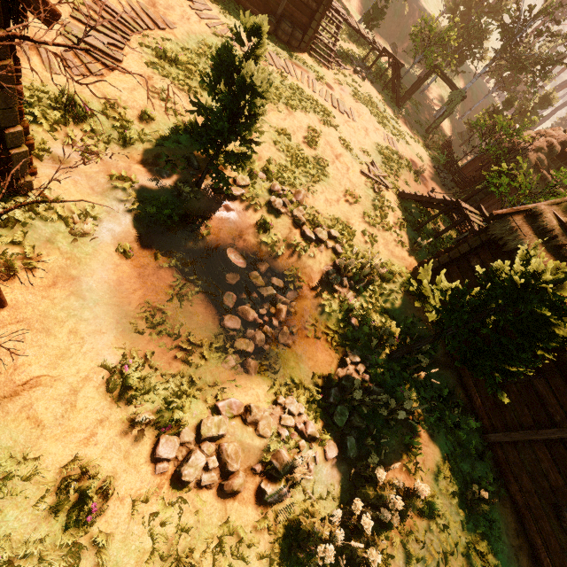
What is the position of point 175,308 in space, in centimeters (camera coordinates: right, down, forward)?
(-268, 63, 705)

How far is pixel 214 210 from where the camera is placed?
28.9 feet

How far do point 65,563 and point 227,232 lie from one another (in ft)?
24.7

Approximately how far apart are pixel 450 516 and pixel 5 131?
12.3 meters

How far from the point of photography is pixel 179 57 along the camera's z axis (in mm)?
10320

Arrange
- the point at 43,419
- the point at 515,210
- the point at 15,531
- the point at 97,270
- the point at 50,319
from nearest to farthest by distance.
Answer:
the point at 15,531
the point at 43,419
the point at 50,319
the point at 97,270
the point at 515,210

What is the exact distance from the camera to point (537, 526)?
751 centimetres

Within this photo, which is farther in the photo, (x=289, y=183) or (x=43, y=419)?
(x=289, y=183)

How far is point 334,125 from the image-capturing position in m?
14.4

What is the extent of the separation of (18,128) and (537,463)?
13.9 m

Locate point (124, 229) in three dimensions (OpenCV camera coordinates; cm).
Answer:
(-384, -132, 684)

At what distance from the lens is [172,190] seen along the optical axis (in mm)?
8016

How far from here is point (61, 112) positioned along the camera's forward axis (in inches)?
276

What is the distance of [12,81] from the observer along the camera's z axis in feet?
13.8

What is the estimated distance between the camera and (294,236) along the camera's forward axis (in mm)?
9883

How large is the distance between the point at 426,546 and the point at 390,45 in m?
45.8

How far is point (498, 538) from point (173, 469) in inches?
325

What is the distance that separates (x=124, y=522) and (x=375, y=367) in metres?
6.97

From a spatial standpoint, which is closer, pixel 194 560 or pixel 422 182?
pixel 194 560

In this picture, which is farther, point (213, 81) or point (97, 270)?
point (213, 81)

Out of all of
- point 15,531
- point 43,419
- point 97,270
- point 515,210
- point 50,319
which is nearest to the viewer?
point 15,531

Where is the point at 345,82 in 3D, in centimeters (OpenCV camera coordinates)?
(400, -1305, 1844)

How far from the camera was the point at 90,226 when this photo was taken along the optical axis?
628cm
